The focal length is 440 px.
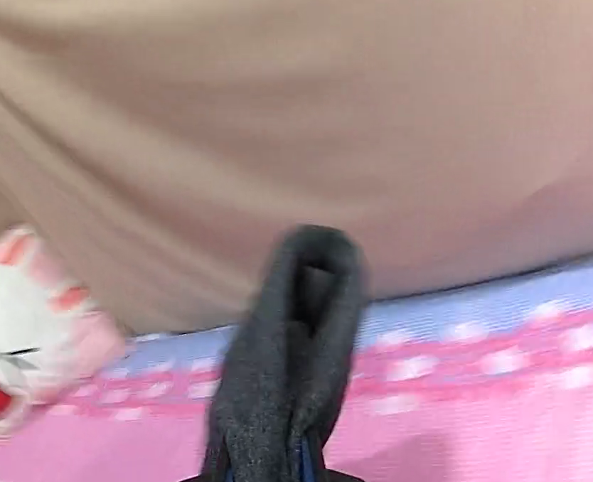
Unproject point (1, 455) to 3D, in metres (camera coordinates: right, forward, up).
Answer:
(-0.520, 0.569, -0.350)

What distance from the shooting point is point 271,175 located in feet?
1.548

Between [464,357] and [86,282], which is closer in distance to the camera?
[464,357]

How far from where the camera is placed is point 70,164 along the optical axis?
22.48 inches

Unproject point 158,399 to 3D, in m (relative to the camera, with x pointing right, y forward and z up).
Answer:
(-0.198, 0.570, -0.220)

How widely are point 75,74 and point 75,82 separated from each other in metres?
0.012

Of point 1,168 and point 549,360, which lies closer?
point 549,360

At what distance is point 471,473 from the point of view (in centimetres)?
28.1

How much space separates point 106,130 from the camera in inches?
19.72

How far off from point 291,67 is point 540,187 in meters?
0.270

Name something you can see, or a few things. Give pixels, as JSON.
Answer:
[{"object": "pants", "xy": [309, 322]}]

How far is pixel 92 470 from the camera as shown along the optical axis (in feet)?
1.489

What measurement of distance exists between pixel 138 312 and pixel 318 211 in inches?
17.77

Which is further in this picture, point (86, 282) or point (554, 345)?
point (86, 282)

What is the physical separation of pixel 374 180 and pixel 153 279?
0.406 m

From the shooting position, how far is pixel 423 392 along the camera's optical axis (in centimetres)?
39.4

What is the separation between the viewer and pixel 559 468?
9.76 inches

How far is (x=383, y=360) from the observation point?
0.469 metres
